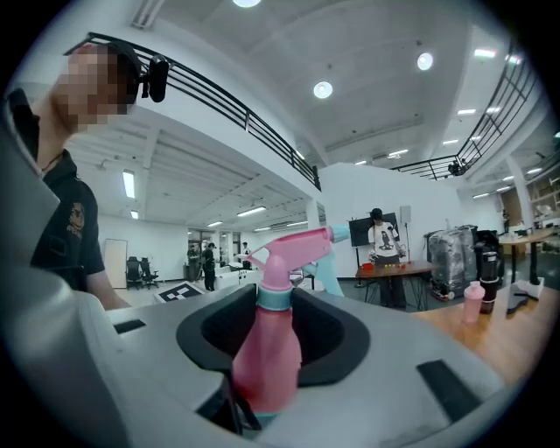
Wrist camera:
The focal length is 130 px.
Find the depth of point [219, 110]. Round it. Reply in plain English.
The estimated depth of point [219, 110] from the camera is 1.3m.

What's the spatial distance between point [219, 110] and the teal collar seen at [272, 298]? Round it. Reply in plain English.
Going straight from point [219, 110] to the teal collar seen at [272, 298] covers 2.1m.

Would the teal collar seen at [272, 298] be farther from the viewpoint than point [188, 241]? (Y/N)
N.

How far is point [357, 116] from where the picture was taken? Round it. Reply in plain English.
By my estimate, point [357, 116] is 3.5m from the camera.

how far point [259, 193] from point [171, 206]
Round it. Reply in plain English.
A straight line from point [259, 193] to point [171, 206] would be 2.5m long.

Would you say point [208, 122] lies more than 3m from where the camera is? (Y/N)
N.

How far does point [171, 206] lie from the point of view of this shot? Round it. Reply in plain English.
The camera is separated from point [171, 206] by 3.1m.

